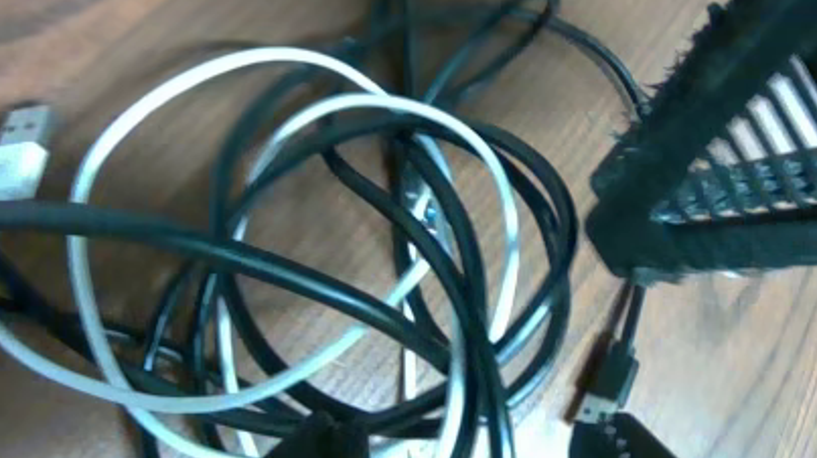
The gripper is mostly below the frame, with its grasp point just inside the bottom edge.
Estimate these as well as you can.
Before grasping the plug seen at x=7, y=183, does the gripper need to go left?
yes
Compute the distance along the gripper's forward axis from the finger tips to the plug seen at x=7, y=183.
Approx. 8.3 centimetres.
